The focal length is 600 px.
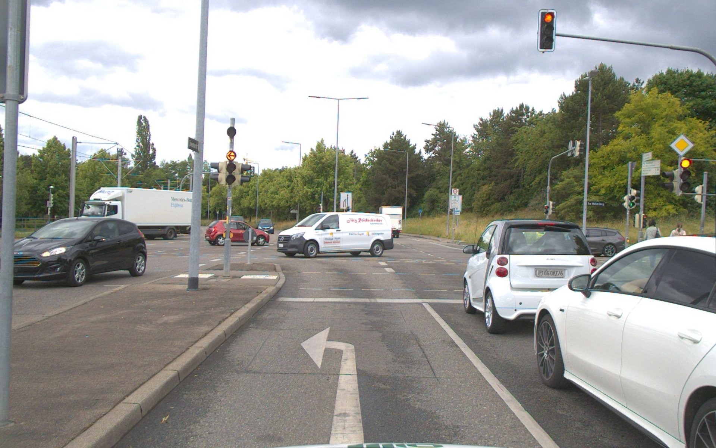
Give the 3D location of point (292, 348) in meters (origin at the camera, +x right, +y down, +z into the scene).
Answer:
(-0.85, 1.45, 7.17)

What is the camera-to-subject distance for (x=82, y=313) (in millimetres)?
8798

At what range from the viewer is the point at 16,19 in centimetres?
394

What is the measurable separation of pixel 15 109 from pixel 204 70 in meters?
8.05

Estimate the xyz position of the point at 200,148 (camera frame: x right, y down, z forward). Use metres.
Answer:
(-3.13, -1.32, 11.54)

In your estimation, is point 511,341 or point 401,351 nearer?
point 401,351

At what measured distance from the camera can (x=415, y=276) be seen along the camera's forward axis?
54.5 ft

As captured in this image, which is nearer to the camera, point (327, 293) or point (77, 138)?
point (327, 293)

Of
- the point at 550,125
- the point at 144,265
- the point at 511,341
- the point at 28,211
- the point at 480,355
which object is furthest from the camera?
the point at 28,211

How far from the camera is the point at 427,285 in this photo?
14.6 meters

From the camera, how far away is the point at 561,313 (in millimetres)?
5425

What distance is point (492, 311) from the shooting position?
847 centimetres

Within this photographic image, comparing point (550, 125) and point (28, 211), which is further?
point (28, 211)

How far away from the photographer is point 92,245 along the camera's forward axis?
13563mm

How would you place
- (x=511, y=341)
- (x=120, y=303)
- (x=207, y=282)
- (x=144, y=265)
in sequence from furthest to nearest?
(x=144, y=265)
(x=207, y=282)
(x=120, y=303)
(x=511, y=341)

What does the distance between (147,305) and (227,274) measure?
608 cm

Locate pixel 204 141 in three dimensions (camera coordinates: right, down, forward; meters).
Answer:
(-3.08, -1.45, 11.65)

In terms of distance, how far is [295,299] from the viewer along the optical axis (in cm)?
1158

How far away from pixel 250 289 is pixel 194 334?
4.73 meters

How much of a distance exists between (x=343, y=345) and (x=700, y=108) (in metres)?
69.8

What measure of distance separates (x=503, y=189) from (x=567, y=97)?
16.9 meters

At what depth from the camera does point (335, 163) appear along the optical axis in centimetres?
6975

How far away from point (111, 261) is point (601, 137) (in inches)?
2150
